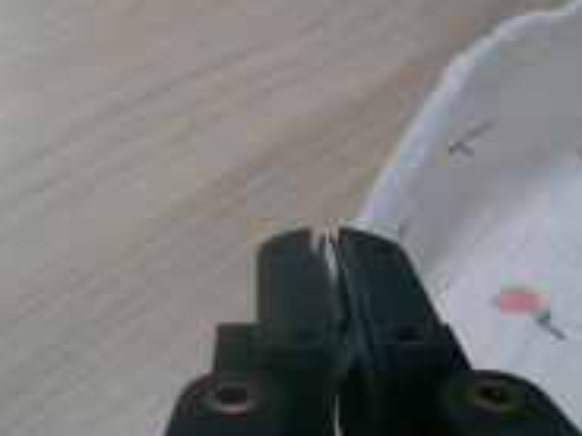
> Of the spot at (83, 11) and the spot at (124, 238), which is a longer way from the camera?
The spot at (83, 11), by depth.
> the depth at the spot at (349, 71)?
Around 306 millimetres.
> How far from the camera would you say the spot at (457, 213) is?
Somewhere near 243 millimetres.
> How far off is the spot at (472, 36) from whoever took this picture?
Looks like 351 millimetres.
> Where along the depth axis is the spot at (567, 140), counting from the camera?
That's 283 millimetres.
